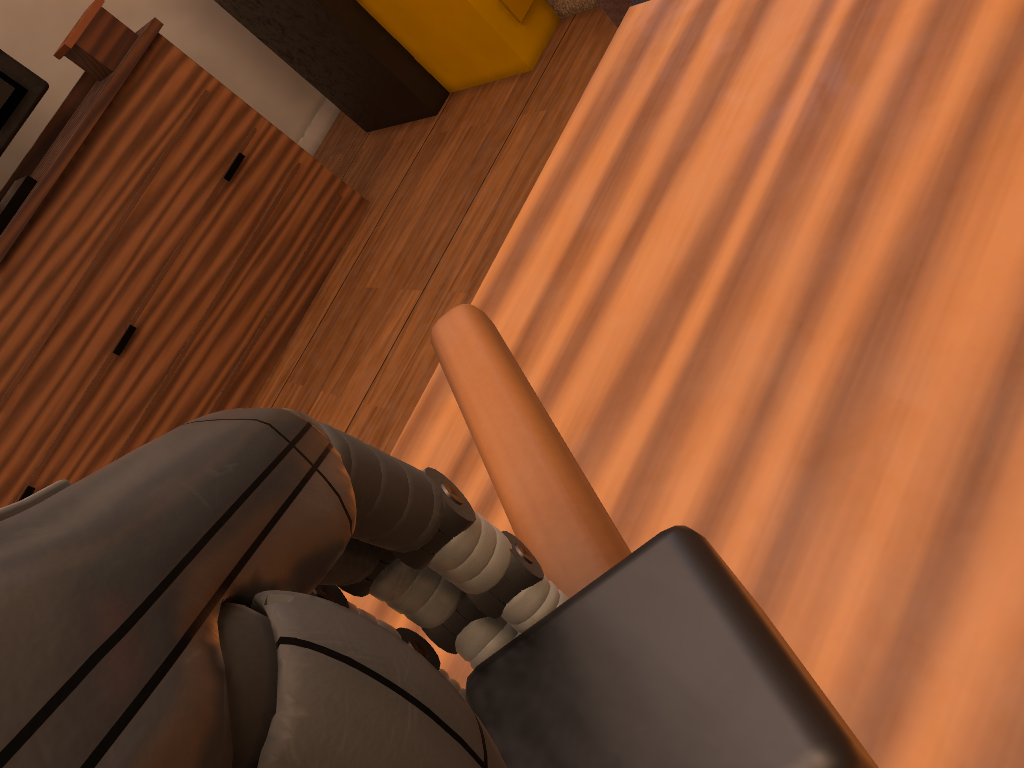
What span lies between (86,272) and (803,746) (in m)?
2.733

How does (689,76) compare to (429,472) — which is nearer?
(429,472)

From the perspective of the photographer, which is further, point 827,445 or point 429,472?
point 827,445

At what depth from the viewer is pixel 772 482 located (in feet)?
1.343

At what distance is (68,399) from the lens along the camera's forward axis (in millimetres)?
2505

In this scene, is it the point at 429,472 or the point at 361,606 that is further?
the point at 361,606

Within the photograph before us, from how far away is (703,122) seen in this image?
59.1cm

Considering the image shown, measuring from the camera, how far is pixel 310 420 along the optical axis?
12.2 centimetres

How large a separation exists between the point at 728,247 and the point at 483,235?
1886mm

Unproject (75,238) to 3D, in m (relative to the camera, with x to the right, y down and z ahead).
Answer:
(-1.278, -0.426, 2.467)

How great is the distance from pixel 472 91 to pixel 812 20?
8.156 ft

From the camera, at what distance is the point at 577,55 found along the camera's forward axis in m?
2.510

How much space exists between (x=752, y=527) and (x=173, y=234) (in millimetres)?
2575

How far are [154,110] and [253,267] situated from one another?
553mm

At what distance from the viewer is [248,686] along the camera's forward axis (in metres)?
0.071

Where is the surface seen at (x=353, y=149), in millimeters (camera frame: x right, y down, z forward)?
(-646, -955, 3433)

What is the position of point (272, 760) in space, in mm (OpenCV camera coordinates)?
(-20, 31, 69)

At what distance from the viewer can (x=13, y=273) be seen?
238.1 centimetres

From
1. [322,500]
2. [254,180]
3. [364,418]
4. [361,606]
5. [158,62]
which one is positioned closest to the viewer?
[322,500]

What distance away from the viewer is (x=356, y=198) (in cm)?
299.9

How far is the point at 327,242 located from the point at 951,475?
2779 millimetres

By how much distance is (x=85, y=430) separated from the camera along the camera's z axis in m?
2.544

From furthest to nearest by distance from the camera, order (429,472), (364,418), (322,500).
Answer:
1. (364,418)
2. (429,472)
3. (322,500)
